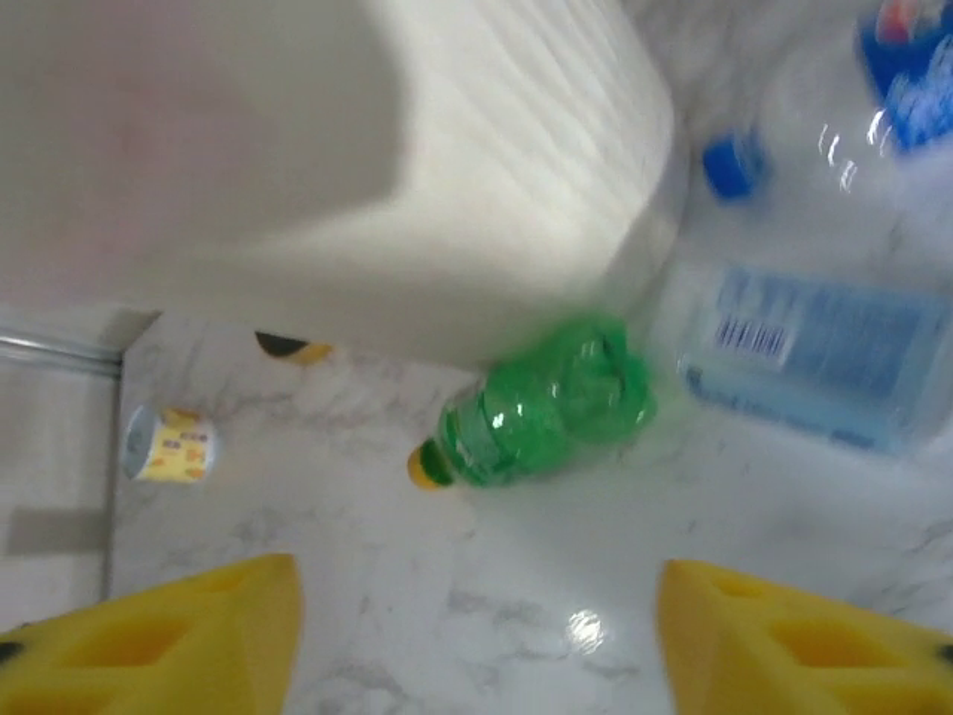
Q1. For the yellow cap seen at (414, 468) to have a larger x coordinate than the bottle seen at (574, 393), which way must the x-axis increase across the image: left or right? Format: JSON
A1. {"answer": "left"}

Q2. Scanning the image from right to left, is the yellow cap seen at (414, 468) passed before the bottle seen at (574, 393)? Format: JSON
A2. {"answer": "no"}

